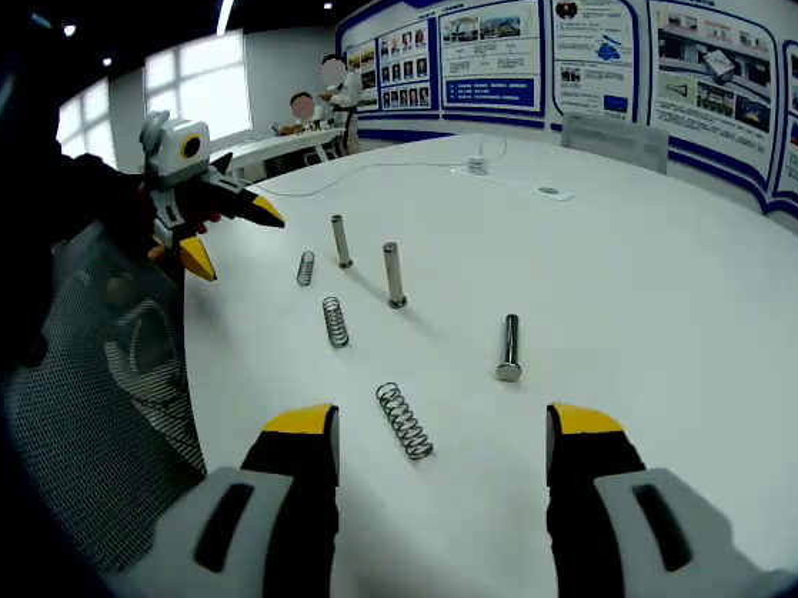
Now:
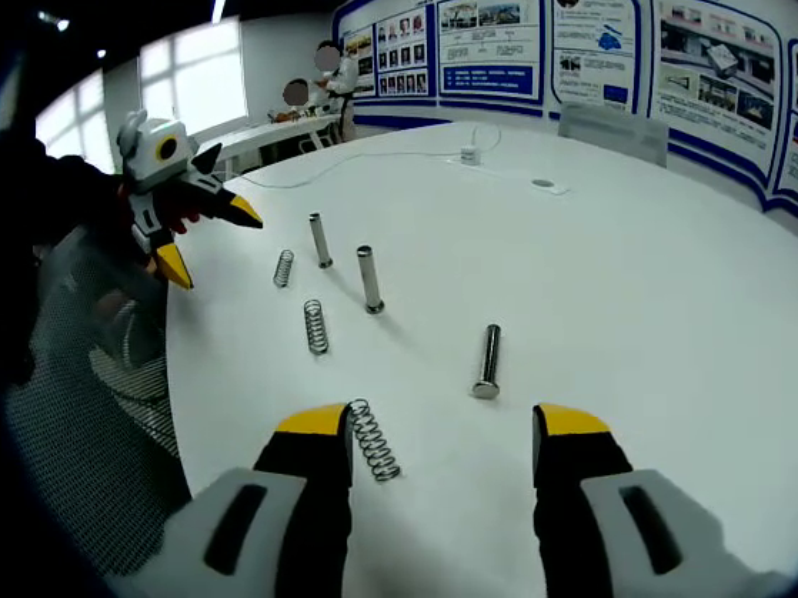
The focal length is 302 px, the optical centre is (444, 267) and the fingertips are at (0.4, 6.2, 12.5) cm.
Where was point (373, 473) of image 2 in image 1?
[406, 452]
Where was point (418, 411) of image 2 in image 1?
[445, 394]
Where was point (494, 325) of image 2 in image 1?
[512, 315]
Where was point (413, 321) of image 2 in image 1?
[434, 315]
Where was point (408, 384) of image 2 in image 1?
[434, 370]
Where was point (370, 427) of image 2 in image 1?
[402, 408]
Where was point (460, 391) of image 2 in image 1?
[484, 374]
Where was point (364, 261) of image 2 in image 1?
[390, 257]
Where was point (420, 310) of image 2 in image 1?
[440, 305]
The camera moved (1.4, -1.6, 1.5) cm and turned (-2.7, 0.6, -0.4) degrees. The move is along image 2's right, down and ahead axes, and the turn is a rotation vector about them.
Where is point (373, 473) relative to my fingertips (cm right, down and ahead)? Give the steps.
Match in image 1: (406, 452)
Lens distortion: too large to triangulate
Depth: about 13.6 cm
Right of the camera: about -3.9 cm
Down from the camera: about 11.4 cm
Offset = (right, down, depth) - fingertips = (-3.9, 11.4, 13.6) - (0.4, 6.2, 12.5) = (-4.3, 5.2, 1.1) cm
Between the fingers? no
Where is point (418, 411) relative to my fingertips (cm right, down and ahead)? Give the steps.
Match in image 1: (445, 394)
Lens distortion: too large to triangulate
Depth: about 17.2 cm
Right of the camera: about -1.6 cm
Down from the camera: about 9.0 cm
Offset = (right, down, depth) - fingertips = (-1.6, 9.0, 17.2) - (0.4, 6.2, 12.5) = (-2.0, 2.8, 4.7) cm
Between the fingers? no
